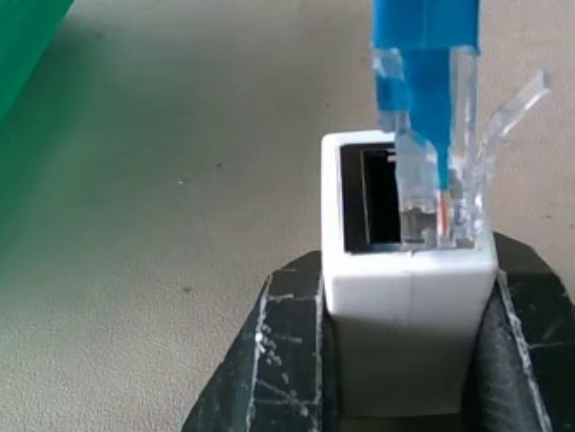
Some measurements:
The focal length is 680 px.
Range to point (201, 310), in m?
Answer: 0.105 m
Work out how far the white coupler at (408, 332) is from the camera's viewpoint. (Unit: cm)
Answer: 7.4 cm
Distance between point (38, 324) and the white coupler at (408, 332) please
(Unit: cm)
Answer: 6.1 cm
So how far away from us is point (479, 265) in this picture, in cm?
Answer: 6.7 cm
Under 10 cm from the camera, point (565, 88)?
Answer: nope
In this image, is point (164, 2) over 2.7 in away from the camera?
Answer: yep
